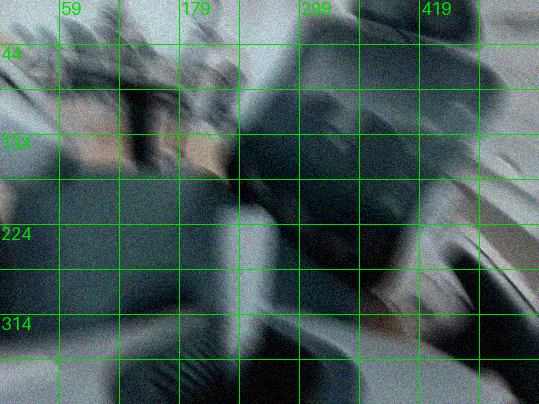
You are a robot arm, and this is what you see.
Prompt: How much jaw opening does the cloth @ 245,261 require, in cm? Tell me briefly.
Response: 2.0 cm or so.

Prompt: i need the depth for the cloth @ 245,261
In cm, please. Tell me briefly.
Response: Depth: 9.1 cm.

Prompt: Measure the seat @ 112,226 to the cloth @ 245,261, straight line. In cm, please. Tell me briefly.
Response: It's about 23.0 cm.

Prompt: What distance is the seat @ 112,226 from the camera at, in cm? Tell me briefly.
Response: Looks like 24.2 cm.

